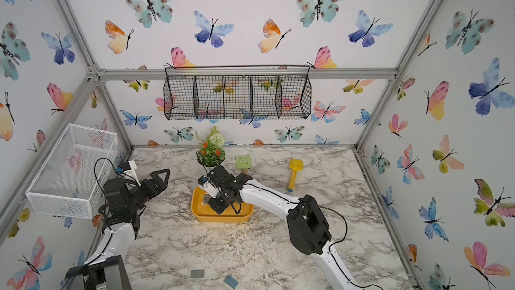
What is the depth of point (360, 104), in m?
1.076
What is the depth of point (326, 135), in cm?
121.9
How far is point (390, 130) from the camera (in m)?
1.038
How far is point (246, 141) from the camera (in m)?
1.261
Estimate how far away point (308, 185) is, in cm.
108.8
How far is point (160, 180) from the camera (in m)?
0.764
